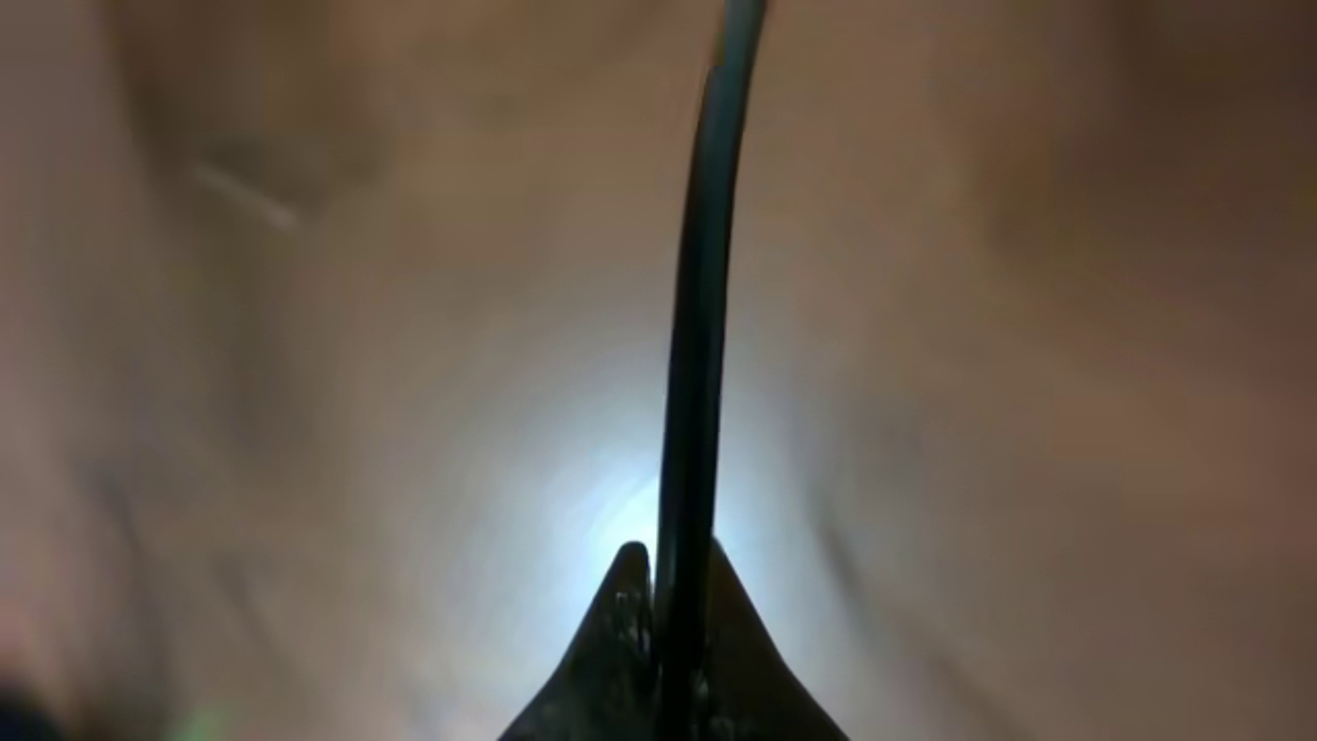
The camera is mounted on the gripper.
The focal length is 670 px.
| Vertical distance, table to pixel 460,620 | 0 cm |
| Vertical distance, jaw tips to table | 14 cm |
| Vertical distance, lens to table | 22 cm |
